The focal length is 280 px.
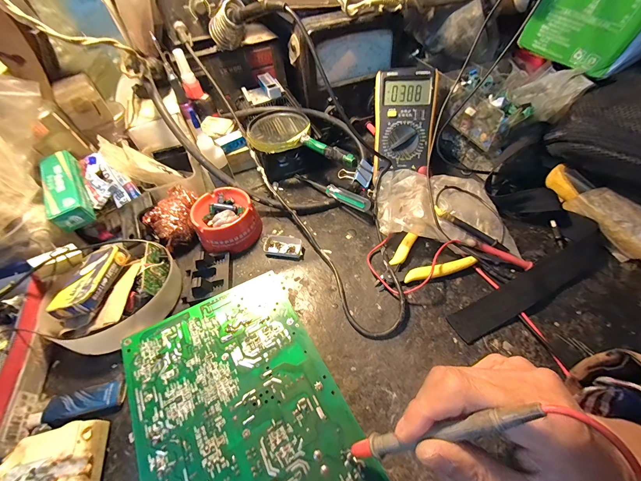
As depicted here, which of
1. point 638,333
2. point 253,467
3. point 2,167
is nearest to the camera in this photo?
point 253,467

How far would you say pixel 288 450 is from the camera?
0.693 feet

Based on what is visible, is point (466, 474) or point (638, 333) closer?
point (466, 474)

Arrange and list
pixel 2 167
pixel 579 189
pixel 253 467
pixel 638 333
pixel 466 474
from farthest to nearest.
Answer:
pixel 579 189, pixel 2 167, pixel 638 333, pixel 253 467, pixel 466 474

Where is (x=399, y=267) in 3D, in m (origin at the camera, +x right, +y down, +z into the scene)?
(0.097, 0.033, 0.337)

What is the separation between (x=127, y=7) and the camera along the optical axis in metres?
0.368

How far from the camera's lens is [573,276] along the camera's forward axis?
1.040ft

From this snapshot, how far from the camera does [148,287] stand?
30.2 centimetres

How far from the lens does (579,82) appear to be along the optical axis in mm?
358

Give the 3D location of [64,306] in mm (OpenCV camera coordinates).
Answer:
(-255, 66, 275)

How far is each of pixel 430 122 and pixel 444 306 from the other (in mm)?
262

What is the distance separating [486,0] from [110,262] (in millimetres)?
588

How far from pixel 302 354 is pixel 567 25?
20.32 inches

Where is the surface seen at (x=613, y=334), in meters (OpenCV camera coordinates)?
(0.296, 0.095, 0.279)

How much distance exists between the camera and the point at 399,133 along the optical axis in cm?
40.5

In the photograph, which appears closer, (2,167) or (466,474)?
(466,474)

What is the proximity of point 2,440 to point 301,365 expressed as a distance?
254 millimetres

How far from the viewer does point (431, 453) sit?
150 millimetres

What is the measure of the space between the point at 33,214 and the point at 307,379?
14.42 inches

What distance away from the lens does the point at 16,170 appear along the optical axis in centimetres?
32.3

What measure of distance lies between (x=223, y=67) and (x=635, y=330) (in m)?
0.670

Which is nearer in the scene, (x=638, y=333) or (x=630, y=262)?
(x=638, y=333)

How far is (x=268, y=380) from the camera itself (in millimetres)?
242
